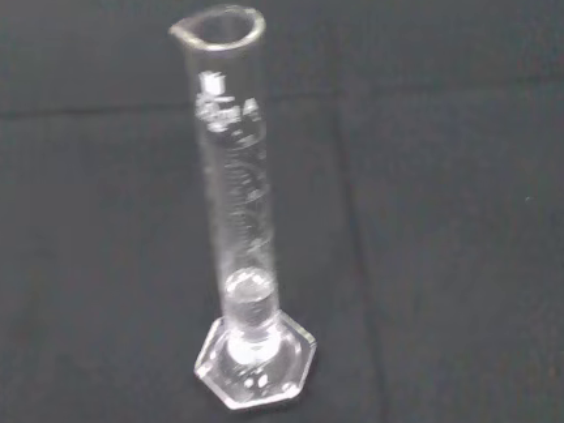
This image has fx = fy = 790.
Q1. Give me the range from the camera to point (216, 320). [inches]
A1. 17 in

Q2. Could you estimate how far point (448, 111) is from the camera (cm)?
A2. 55 cm

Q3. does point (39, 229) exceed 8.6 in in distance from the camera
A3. yes

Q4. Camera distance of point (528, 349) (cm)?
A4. 41 cm

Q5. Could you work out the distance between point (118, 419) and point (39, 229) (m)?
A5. 0.15 m

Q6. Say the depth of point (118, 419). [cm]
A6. 39 cm

